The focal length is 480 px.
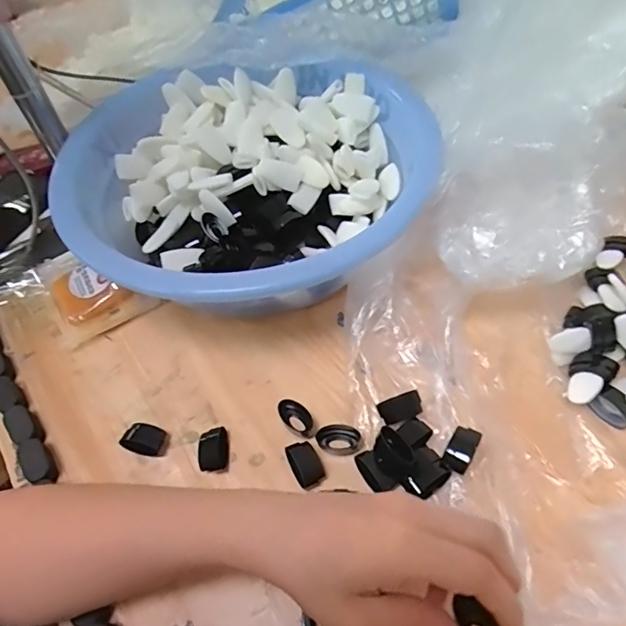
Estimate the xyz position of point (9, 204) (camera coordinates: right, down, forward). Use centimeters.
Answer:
(-37.6, -13.4, 59.0)

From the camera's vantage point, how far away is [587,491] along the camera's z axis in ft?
1.072

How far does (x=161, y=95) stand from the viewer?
1.778ft

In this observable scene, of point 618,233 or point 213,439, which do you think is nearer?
point 213,439

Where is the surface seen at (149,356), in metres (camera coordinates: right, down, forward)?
(-0.149, 0.040, 0.436)

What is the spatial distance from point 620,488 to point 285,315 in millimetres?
291

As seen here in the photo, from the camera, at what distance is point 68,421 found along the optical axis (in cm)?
40.3

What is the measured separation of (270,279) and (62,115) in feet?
1.500

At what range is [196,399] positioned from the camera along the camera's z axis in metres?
0.410

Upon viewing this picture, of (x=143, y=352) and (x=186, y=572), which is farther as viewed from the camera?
(x=143, y=352)

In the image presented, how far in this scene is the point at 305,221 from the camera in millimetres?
482

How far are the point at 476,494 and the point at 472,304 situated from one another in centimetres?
16.9

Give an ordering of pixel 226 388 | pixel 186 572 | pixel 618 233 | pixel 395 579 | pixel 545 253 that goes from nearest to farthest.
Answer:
pixel 395 579, pixel 186 572, pixel 545 253, pixel 226 388, pixel 618 233

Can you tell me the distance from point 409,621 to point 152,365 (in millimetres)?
297

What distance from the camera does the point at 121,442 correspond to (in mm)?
377

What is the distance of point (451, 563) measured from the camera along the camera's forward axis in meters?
0.211

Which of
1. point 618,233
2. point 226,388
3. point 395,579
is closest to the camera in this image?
point 395,579

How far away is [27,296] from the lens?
50.0 centimetres

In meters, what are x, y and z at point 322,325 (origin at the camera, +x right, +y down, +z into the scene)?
(0.009, 0.011, 0.440)

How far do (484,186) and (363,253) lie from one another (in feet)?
0.490

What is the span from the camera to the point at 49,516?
0.285 meters

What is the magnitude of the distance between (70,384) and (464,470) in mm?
337

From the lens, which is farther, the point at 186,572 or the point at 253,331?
the point at 253,331
